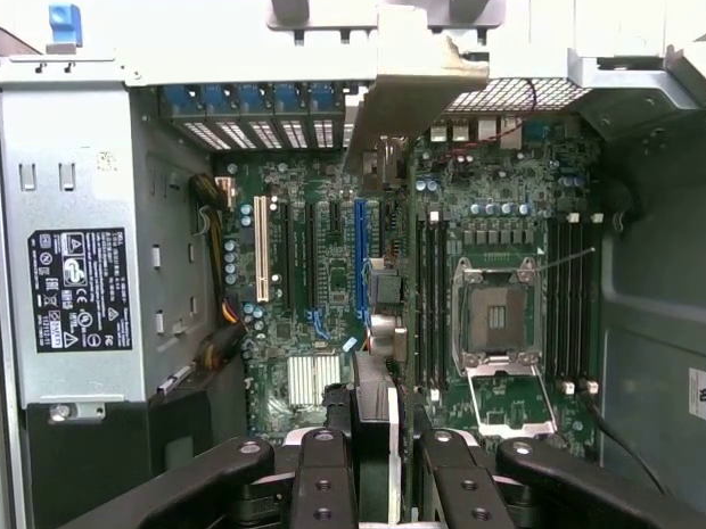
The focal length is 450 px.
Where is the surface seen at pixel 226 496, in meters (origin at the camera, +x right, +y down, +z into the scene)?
(-0.026, 0.048, 0.091)

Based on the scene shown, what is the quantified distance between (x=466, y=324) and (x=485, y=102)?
0.583 ft

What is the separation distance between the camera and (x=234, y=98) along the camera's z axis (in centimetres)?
25.8

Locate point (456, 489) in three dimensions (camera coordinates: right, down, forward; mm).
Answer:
(20, 43, 84)

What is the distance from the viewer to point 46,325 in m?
0.229

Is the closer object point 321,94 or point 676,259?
point 321,94

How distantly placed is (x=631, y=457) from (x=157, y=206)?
38.7 centimetres

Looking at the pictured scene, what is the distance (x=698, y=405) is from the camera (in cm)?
28.3

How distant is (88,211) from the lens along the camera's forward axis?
22.8cm

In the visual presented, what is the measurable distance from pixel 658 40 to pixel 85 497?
15.64 inches

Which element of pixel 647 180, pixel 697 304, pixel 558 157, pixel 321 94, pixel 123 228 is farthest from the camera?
pixel 558 157

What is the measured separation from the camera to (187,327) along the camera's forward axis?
0.993ft

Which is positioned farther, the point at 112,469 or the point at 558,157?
the point at 558,157

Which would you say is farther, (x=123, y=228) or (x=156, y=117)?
(x=156, y=117)

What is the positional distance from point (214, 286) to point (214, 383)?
10.4 cm

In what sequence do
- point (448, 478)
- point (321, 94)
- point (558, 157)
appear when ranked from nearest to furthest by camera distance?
point (448, 478) → point (321, 94) → point (558, 157)

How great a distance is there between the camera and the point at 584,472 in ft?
0.300

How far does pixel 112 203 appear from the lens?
22.8cm

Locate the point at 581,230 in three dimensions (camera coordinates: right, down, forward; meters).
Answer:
(0.192, -0.029, 0.378)

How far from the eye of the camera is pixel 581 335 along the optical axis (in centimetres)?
38.6

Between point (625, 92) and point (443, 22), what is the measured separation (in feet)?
0.585

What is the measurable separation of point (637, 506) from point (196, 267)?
0.990 ft

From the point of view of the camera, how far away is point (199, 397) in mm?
265
